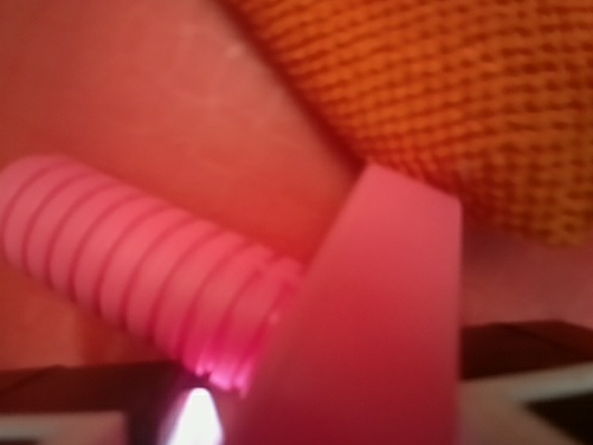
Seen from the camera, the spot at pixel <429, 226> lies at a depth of 51 mm.
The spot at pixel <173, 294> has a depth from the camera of 54 mm.
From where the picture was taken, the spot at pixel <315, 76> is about 55 mm away.
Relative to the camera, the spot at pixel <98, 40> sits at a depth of 60 mm.
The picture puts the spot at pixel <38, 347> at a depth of 63 mm.
